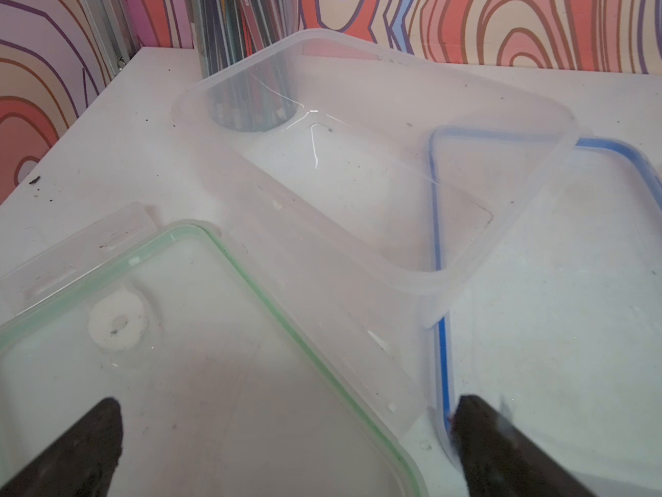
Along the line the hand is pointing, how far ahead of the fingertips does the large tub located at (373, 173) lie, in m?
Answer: The large tub located at (373, 173) lies ahead of the gripper tips, along the gripper axis, by 0.188 m.
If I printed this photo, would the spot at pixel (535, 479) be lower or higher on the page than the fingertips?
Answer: The spot at pixel (535, 479) is lower in the photo.
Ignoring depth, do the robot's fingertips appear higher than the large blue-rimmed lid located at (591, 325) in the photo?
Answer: No.
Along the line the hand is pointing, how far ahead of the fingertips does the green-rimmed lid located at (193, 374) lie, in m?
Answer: The green-rimmed lid located at (193, 374) lies ahead of the gripper tips, along the gripper axis, by 0.060 m.
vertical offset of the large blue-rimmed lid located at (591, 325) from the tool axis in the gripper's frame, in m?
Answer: The gripper's vertical error to the large blue-rimmed lid located at (591, 325), expressed in its own frame, is 0.039 m down.
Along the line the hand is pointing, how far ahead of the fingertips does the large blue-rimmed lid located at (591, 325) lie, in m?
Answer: The large blue-rimmed lid located at (591, 325) lies ahead of the gripper tips, along the gripper axis, by 0.077 m.
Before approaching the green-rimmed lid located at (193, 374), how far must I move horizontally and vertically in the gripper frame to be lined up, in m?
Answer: To line the gripper up with the green-rimmed lid located at (193, 374) in its own frame, it should move 0.047 m to the left and 0.052 m down.
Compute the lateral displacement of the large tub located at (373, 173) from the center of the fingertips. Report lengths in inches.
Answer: To line the gripper up with the large tub located at (373, 173), it needs to move 2.6 in to the right.
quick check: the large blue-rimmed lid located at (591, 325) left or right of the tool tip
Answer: To grasp the large blue-rimmed lid located at (591, 325), the jaws have to slide right.
